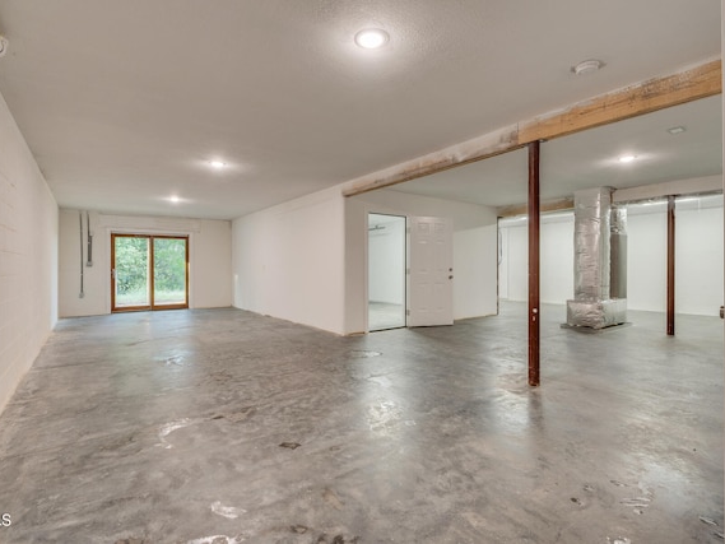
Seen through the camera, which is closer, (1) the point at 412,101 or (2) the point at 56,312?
(1) the point at 412,101

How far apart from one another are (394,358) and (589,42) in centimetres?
349

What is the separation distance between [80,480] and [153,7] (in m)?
2.48

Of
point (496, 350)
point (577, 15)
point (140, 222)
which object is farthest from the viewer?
point (140, 222)

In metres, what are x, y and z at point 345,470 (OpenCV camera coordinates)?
(-0.09, 1.10, 2.08)

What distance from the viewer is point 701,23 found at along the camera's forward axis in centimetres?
208

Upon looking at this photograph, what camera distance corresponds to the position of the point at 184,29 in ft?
6.77

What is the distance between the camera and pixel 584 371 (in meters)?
4.07

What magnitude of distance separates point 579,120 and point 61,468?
4308mm

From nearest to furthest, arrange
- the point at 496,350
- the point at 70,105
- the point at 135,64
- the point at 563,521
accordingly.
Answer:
the point at 563,521 → the point at 135,64 → the point at 70,105 → the point at 496,350

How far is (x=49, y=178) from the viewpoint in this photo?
5.55 meters

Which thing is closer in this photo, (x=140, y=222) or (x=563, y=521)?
(x=563, y=521)

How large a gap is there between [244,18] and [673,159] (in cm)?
543

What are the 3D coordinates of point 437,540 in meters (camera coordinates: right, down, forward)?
(0.31, 1.11, 1.56)

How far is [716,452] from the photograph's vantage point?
2326 millimetres

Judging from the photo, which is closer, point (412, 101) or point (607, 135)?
point (412, 101)

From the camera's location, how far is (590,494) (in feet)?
6.21

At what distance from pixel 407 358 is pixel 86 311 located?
8.01m

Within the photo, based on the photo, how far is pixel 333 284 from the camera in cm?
628

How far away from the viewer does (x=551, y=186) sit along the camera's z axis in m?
6.38

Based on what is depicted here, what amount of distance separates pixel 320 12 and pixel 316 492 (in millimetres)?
2447

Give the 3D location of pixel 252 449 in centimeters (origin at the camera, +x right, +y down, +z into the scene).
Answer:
(-68, 110, 231)

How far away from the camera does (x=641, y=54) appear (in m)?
2.39
